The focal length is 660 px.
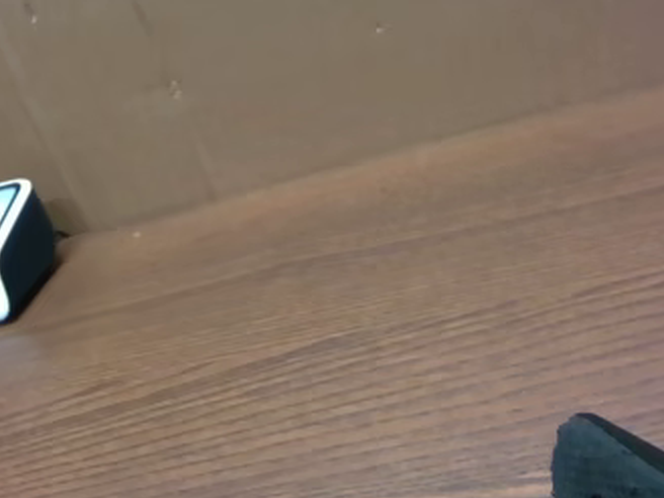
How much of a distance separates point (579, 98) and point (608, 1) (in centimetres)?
8.3

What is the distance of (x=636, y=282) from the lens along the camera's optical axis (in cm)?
38.8

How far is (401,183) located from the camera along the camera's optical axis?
56.6cm

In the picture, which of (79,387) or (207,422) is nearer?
(207,422)

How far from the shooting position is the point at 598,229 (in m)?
0.437

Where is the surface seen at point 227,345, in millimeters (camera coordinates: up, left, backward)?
(-64, 70, -437)

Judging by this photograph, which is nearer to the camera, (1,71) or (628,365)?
(628,365)

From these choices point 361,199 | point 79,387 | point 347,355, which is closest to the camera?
point 347,355

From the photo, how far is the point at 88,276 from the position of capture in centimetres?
58.7

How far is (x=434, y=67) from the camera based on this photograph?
58.7 cm

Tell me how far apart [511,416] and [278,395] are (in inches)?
5.00

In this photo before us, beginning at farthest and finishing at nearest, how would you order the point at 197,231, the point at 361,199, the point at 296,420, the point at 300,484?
1. the point at 197,231
2. the point at 361,199
3. the point at 296,420
4. the point at 300,484

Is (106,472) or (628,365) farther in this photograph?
(106,472)

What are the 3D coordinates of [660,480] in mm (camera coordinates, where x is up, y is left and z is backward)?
(-26, -37, -83)

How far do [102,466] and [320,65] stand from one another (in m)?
0.381

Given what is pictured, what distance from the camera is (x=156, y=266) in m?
0.563

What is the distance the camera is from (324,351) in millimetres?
408

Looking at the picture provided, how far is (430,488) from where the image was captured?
1.008 feet

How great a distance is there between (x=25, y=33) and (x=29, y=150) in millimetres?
122

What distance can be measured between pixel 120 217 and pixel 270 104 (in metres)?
0.205

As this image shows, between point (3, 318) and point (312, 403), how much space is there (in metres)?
0.323

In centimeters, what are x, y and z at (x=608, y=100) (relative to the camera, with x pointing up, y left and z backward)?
(12.9, -23.5, -59.2)

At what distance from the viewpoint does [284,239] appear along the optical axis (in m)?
0.539
